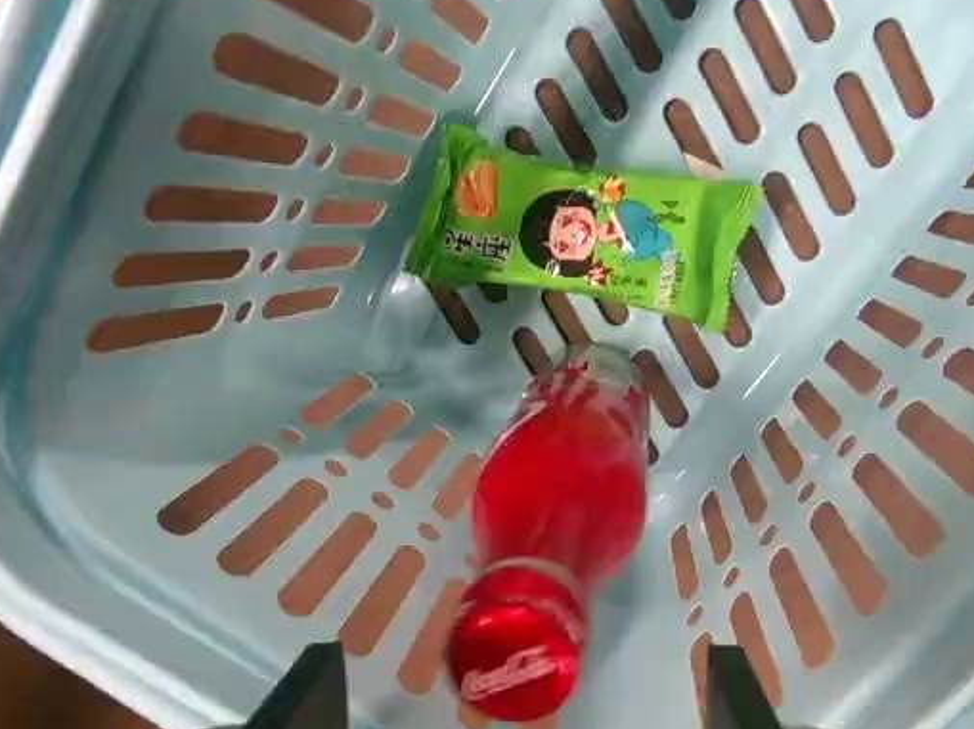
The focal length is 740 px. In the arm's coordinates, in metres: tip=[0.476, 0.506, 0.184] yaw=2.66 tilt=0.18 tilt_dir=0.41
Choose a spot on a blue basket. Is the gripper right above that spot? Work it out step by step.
Blue basket: at (71, 113)
Spot straight below the gripper: (530, 662)
Offset right in the picture ≈ -0.085 m
Offset up in the picture ≈ 0.111 m
Picture right, in the arm's axes = (cos(yaw), sin(yaw)) = (cos(2.66), sin(2.66)) = (-0.886, 0.463)
Picture up, in the arm's axes = (-sin(yaw), cos(yaw)) = (-0.463, -0.886)
Move = offset right * picture right + offset up * picture up = -0.085 * (-0.886, 0.463) + 0.111 * (-0.463, -0.886) = (0.024, -0.138) m
Target = tip + move = (0.476, 0.506) + (0.024, -0.138) = (0.500, 0.368) m
Length of the move = sqrt(0.024^2 + (-0.138)^2) = 0.140 m
Lined up (within 0.02 m)? 0.140 >= 0.02, so no
